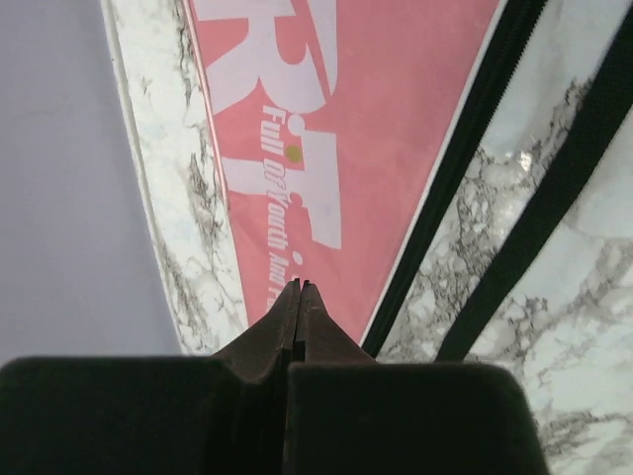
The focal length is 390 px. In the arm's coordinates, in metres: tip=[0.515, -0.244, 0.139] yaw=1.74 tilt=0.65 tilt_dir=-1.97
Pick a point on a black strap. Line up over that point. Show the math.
Black strap: at (603, 113)
Where the gripper would land: (406, 195)
Gap right in the image ≈ 0.080 m
Gap up in the image ≈ 0.054 m
Image right, in the arm's axes = (cos(yaw), sin(yaw)) = (cos(1.74), sin(1.74)) = (-0.168, 0.986)
Image up, in the arm's axes = (-sin(yaw), cos(yaw)) = (-0.986, -0.168)
Move = gap right * image right + gap up * image up = 0.080 * (-0.168, 0.986) + 0.054 * (-0.986, -0.168) = (-0.067, 0.070) m
Goal = tip + move = (0.515, -0.244) + (-0.067, 0.070) = (0.448, -0.174) m
Distance to move = sqrt((-0.067)^2 + 0.070^2) = 0.097 m
Lined up before moving (within 0.02 m)? 0.097 >= 0.02, so no
